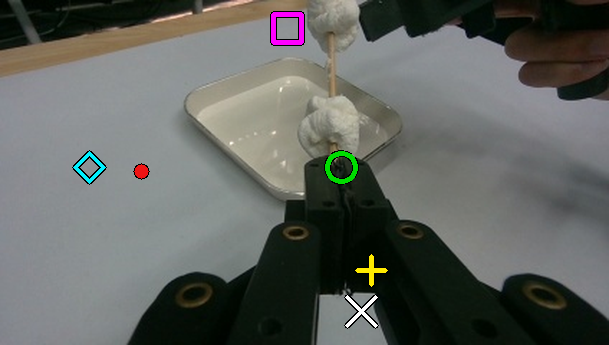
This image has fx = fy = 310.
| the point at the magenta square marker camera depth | 42.9cm |
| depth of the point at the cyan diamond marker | 22.6cm |
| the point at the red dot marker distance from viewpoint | 22.9cm |
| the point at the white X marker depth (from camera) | 17.9cm |
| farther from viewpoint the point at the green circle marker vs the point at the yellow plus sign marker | the point at the green circle marker |
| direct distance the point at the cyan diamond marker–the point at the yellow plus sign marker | 22.8cm |
